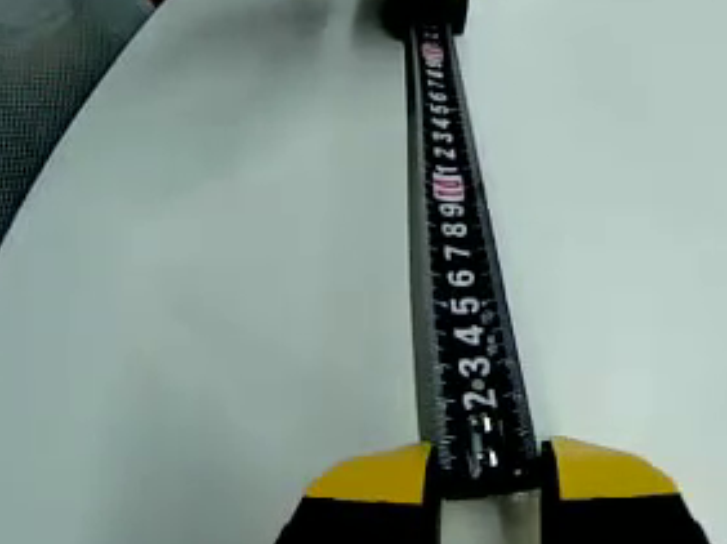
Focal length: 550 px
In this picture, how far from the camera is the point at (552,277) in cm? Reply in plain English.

It's roughly 16.5 cm from the lens.

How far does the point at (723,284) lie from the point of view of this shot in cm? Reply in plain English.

About 14.8 cm from the camera.

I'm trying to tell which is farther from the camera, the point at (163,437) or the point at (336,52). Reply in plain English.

It's the point at (336,52).

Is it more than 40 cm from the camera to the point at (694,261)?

No

